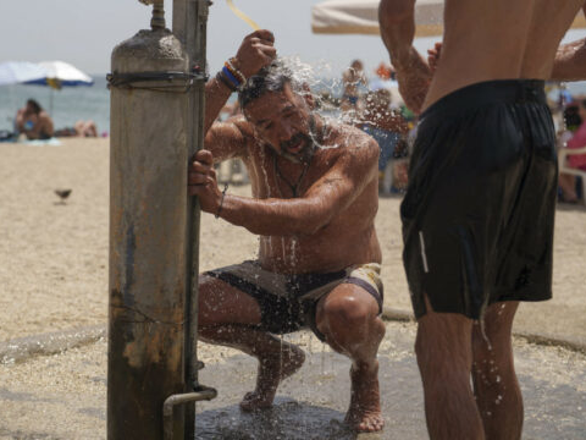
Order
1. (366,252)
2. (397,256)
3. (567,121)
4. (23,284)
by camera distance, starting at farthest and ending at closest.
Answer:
(567,121), (397,256), (23,284), (366,252)

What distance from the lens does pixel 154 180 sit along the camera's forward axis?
8.25 feet

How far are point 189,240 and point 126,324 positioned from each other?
0.32 meters

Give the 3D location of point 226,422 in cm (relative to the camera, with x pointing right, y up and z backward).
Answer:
(-27, -82, -347)

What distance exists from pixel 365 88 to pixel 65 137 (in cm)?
2300

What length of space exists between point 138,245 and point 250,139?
3.99 ft

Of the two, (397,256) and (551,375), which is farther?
(397,256)

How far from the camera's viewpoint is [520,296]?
2.46 m

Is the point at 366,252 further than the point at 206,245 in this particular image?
No

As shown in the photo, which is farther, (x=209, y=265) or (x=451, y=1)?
(x=209, y=265)

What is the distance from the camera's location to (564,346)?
4622mm

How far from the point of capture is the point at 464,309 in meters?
2.25

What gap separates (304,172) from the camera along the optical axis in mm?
3510

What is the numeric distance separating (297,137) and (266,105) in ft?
0.59

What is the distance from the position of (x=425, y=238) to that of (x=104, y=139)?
24.1m

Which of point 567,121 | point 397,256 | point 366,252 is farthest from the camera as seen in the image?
point 567,121

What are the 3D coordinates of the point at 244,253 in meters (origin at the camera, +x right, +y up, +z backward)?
(-0.43, -0.30, -7.70)

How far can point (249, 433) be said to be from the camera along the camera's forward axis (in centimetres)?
334

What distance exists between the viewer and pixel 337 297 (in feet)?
10.4

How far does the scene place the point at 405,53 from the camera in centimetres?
261

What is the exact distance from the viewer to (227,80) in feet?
10.0

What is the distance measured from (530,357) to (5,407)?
260cm

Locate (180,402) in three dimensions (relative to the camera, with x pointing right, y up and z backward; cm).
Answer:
(-35, -57, -267)
